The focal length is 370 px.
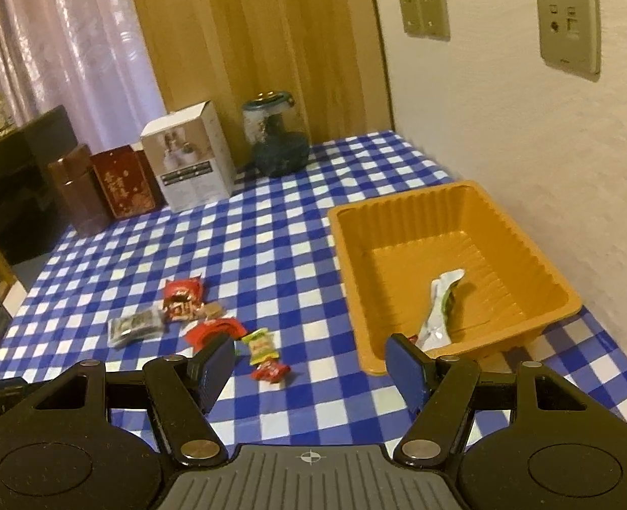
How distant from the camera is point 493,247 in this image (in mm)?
436

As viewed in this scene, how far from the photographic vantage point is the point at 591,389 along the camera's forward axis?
0.273m

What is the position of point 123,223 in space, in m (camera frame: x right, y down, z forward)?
(-0.428, -0.071, 0.773)

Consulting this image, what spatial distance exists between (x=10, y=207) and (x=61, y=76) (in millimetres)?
879

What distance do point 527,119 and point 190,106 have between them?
2.218 ft

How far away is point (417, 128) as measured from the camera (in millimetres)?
749

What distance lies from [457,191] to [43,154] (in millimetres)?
1036

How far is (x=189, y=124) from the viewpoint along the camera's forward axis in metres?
0.650

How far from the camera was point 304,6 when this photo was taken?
68.4 cm

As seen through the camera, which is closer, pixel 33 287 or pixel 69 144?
pixel 33 287

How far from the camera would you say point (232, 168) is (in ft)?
2.693

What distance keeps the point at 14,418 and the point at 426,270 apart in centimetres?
46.1

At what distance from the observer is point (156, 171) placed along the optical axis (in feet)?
2.300

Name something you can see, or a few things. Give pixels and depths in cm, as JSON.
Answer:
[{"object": "orange tray", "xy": [539, 259], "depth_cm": 34.5}, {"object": "grey packet", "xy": [135, 328], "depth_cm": 46.1}, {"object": "small red candy", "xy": [271, 373], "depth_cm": 36.7}]

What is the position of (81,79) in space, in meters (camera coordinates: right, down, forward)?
(-1.053, -0.795, 1.342)

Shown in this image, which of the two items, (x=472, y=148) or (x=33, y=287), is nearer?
(x=472, y=148)

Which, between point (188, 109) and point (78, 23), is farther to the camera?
point (78, 23)

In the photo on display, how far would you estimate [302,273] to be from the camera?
0.516m
